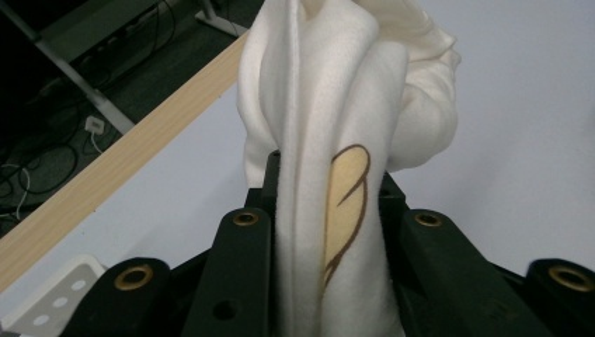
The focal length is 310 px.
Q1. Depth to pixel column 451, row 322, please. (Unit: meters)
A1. Roughly 0.052 meters.

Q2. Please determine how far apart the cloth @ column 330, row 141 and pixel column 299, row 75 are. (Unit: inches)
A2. Roughly 0.8 inches.

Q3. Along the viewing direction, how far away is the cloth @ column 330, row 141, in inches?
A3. Roughly 3.0 inches.

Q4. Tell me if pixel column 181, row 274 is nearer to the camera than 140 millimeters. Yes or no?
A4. Yes.

